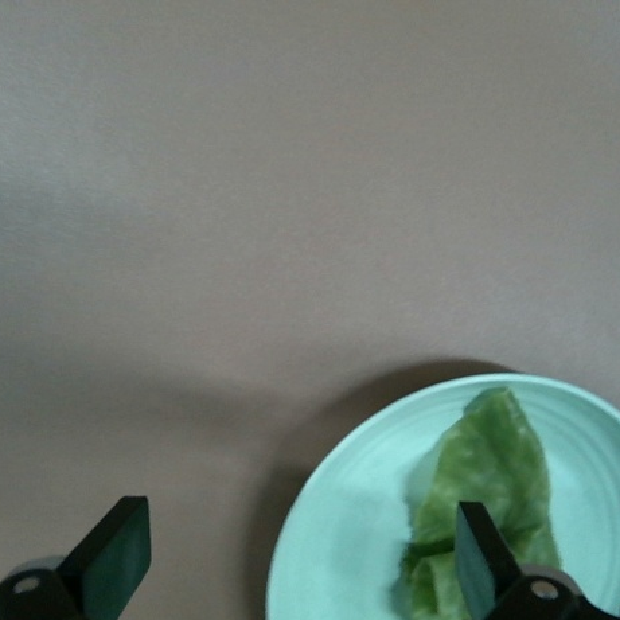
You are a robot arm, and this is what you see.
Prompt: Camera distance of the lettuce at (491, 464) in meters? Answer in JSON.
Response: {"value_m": 0.233}

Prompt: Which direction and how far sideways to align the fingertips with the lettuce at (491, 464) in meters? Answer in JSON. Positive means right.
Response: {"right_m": 0.080}

